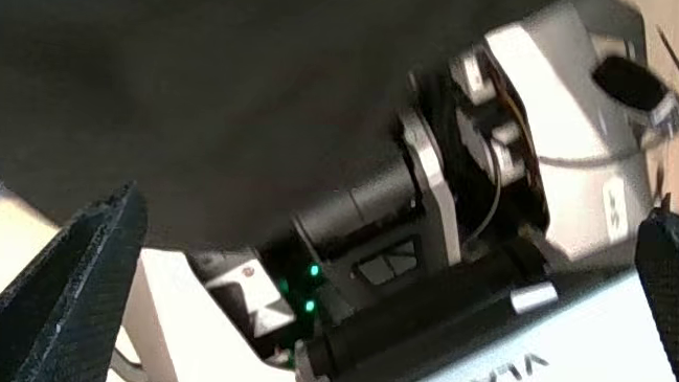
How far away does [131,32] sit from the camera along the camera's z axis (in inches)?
6.42

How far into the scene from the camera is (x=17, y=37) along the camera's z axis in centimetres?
15.1

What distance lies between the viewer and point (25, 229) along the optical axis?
85.0cm

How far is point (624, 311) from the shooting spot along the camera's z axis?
0.852 feet

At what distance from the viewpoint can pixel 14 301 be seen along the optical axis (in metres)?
0.088

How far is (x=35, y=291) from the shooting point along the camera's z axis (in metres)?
0.090

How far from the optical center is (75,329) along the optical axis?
89 mm

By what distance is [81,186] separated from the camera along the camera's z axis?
198mm
